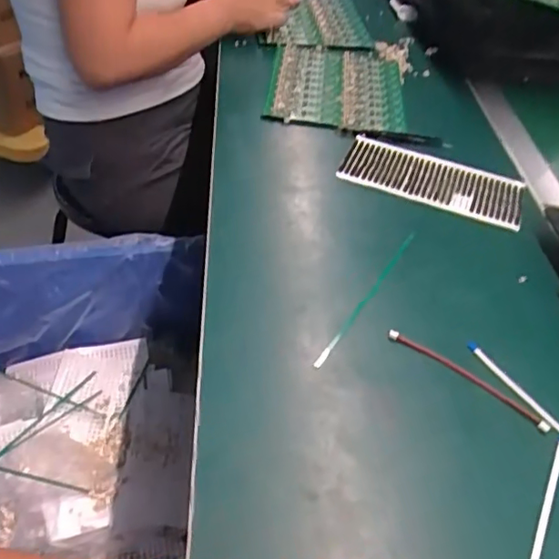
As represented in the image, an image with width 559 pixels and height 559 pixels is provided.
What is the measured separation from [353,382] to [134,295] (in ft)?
1.295

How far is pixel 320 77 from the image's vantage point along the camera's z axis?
73.8cm

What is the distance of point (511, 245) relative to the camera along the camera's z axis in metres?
0.550

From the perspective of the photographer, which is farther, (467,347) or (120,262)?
(120,262)

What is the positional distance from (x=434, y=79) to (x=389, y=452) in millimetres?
575

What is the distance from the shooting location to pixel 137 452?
0.699 metres

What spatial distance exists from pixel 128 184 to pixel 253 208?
32.5 centimetres

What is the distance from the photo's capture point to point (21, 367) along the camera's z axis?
752mm

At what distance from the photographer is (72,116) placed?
2.592 feet

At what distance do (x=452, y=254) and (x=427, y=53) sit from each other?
43.4cm

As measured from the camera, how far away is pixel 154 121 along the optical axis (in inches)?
32.15

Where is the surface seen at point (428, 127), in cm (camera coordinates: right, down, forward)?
(17.7, -18.1, 67.7)

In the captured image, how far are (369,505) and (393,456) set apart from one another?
38mm

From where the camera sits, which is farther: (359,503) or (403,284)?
(403,284)

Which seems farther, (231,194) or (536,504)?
(231,194)

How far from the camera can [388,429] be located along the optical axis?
1.304 ft

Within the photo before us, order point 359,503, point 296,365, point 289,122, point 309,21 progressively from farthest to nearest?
point 309,21 → point 289,122 → point 296,365 → point 359,503

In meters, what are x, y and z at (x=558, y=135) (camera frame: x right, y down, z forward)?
(0.400, -0.207, 0.817)

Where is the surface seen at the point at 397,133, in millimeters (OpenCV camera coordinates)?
(138, -171, 667)

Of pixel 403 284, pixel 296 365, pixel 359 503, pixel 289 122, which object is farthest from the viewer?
pixel 289 122

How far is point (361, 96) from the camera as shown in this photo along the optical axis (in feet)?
2.345

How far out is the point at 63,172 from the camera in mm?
819

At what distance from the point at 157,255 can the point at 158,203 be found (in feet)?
0.634
